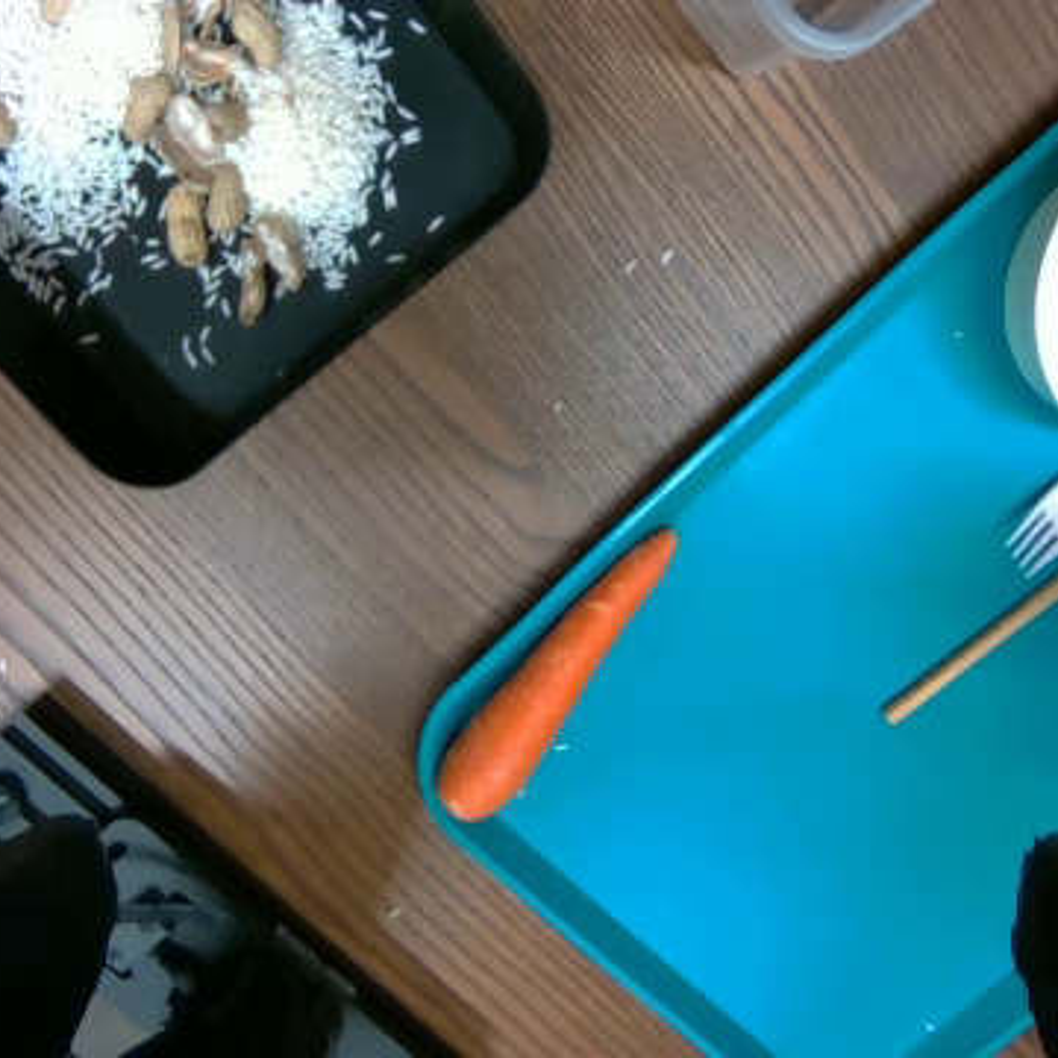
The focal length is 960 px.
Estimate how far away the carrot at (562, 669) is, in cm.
36.5
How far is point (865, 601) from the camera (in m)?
0.380
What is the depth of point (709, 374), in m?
0.354
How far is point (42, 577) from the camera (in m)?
0.356
